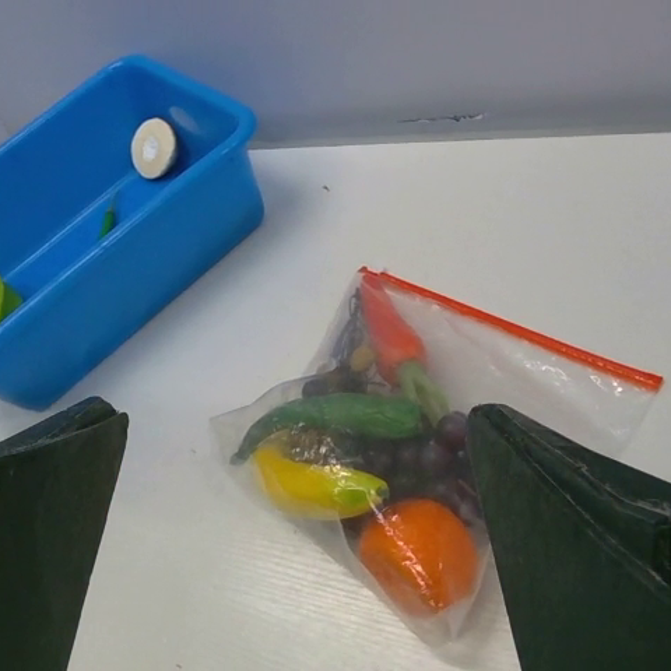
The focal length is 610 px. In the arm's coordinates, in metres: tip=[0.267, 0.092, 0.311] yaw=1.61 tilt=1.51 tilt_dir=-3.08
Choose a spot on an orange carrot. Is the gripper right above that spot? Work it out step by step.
Orange carrot: pixel (397, 343)
Spot straight below the gripper: (442, 610)
Error right in the picture ≈ -0.015 m
Error up in the picture ≈ 0.208 m
Picture right, in the arm's axes = (cos(yaw), sin(yaw)) = (cos(1.61), sin(1.61)) = (-0.039, 0.999)
Picture up, in the arm's axes = (-sin(yaw), cos(yaw)) = (-0.999, -0.039)
Move = error right * picture right + error up * picture up = -0.015 * (-0.039, 0.999) + 0.208 * (-0.999, -0.039) = (-0.207, -0.023) m
New position = tip + move = (0.267, 0.092) + (-0.207, -0.023) = (0.060, 0.069) m
Distance to move = sqrt((-0.207)^2 + (-0.023)^2) = 0.208 m
Lined up (within 0.02 m)? 0.208 >= 0.02, so no
